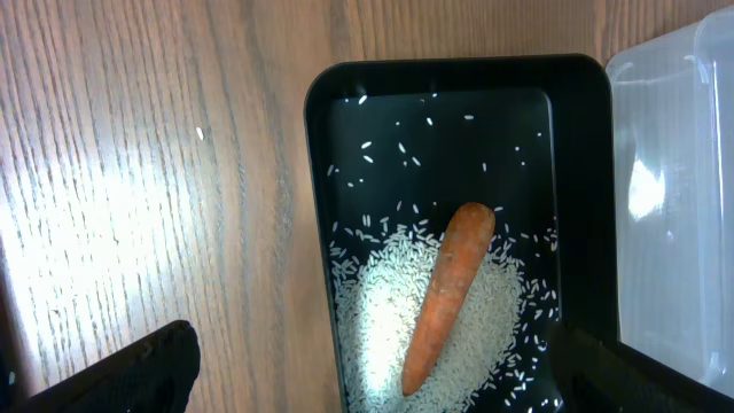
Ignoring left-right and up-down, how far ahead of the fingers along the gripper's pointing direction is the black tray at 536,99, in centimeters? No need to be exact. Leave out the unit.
19
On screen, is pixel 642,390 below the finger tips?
yes
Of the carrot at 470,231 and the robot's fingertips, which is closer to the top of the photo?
the carrot at 470,231
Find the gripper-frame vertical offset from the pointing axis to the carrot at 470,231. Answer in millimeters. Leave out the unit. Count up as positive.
-38
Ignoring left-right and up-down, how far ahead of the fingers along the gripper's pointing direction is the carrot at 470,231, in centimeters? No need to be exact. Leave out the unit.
12
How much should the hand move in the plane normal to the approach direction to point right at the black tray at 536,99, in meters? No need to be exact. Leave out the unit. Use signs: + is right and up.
[0.12, 0.03]
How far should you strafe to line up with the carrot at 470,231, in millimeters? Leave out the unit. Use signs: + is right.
61
